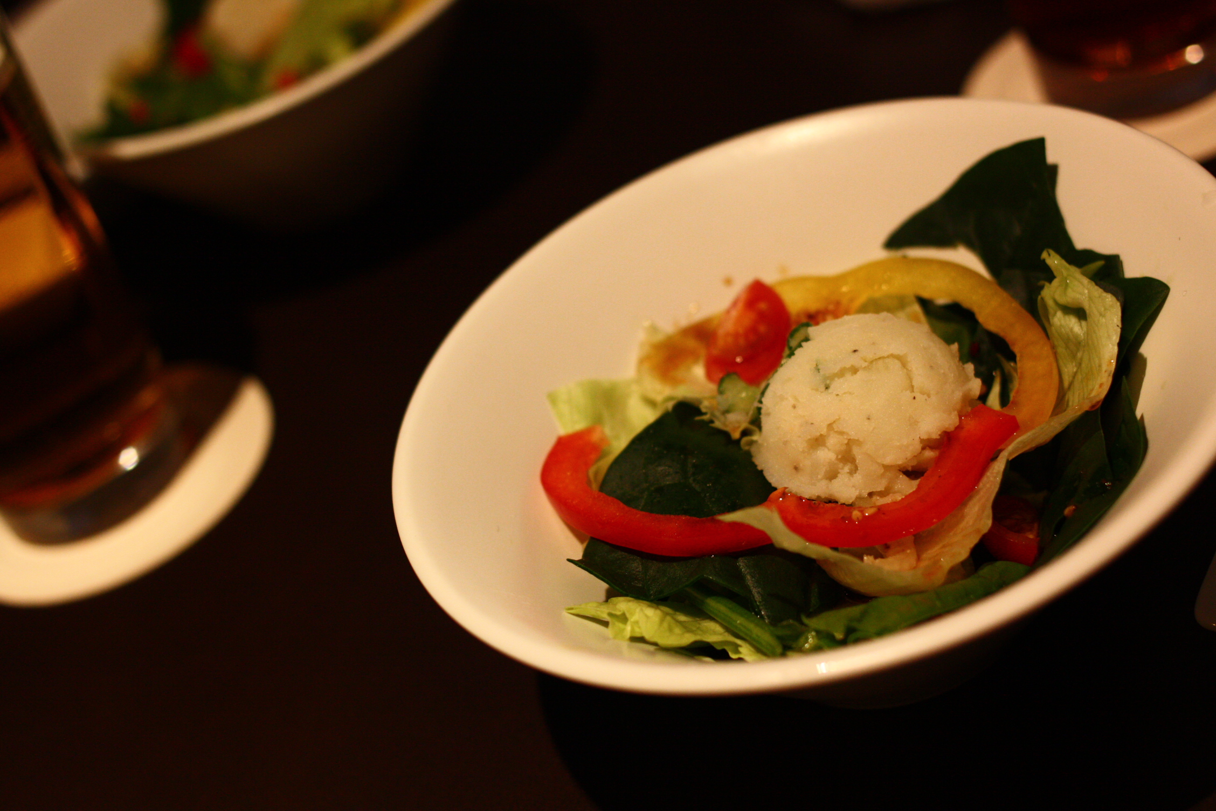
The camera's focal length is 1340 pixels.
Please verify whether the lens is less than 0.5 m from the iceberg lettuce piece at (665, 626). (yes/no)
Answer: yes
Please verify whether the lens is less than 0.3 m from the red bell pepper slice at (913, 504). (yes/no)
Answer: yes
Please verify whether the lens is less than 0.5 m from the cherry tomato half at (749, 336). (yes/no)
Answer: yes
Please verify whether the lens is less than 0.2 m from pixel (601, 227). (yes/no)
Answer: no
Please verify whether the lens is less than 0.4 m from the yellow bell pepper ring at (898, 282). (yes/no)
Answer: yes
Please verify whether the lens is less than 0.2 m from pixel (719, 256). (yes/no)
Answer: no
